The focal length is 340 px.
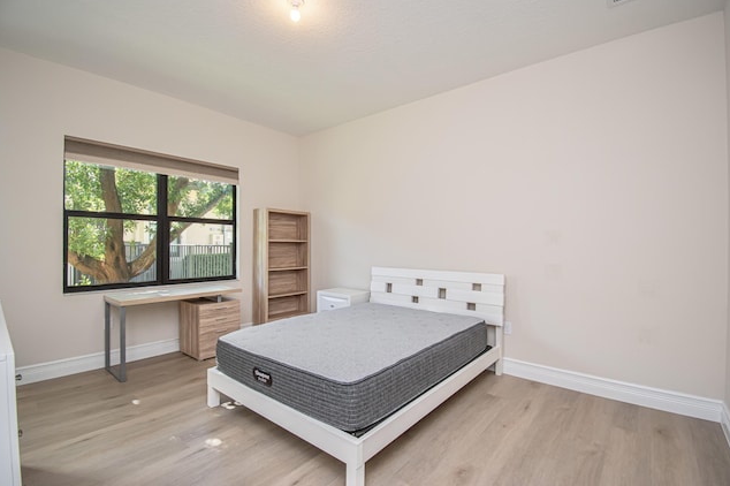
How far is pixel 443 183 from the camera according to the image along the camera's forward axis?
333 centimetres

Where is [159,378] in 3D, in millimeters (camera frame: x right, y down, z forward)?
(-1716, 1130, 2825)

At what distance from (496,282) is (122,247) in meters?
3.54

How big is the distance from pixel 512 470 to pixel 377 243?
2539mm

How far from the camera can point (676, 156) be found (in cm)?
225

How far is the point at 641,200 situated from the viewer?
7.75 feet

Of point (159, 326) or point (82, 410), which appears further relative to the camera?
point (159, 326)

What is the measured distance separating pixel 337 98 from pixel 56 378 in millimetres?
3507

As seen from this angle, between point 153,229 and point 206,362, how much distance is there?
1.47m

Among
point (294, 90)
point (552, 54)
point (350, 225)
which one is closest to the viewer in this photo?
point (552, 54)

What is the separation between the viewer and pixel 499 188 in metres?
2.98

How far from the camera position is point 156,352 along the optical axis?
11.2 feet

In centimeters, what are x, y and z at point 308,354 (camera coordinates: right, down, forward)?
(-32, 63, 193)

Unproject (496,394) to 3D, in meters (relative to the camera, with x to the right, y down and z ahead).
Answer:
(0.99, 1.13, 2.53)

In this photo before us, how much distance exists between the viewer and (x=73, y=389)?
2.59m

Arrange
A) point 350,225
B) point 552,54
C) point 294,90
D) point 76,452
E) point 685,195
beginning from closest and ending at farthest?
point 76,452, point 685,195, point 552,54, point 294,90, point 350,225

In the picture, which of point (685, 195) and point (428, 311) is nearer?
point (685, 195)

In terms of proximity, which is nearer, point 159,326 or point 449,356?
point 449,356

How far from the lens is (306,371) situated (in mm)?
1717

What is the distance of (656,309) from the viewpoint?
7.60ft

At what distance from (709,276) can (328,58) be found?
10.0 ft

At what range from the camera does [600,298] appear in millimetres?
2517

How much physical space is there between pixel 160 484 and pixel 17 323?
2140mm
